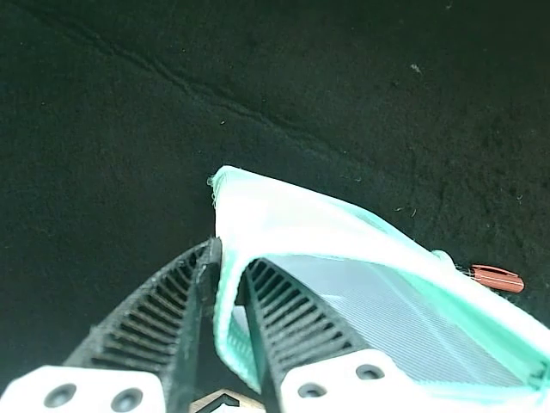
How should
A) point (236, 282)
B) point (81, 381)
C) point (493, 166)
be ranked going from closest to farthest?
point (81, 381) → point (236, 282) → point (493, 166)

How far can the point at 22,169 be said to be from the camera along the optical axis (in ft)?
1.040

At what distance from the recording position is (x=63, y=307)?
0.993 ft

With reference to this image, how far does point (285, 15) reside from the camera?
30.7cm

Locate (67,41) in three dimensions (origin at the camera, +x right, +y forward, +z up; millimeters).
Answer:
(-165, 326, 133)

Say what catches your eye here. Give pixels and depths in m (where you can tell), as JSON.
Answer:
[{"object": "pouch", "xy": [362, 259]}, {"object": "black table cloth", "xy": [129, 113], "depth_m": 0.313}]

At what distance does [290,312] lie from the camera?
0.330 ft

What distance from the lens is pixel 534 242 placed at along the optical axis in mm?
271

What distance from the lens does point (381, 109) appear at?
0.292 m

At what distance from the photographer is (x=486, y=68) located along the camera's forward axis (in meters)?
0.286

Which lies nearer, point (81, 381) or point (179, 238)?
point (81, 381)

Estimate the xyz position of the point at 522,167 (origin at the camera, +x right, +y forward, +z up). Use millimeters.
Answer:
(181, 277, 24)

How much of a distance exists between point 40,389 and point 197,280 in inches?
2.05

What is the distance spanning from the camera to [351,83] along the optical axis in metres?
0.296

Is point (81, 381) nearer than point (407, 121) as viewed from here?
Yes

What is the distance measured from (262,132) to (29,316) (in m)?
0.231

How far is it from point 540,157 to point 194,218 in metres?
0.253

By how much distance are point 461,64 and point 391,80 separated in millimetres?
51
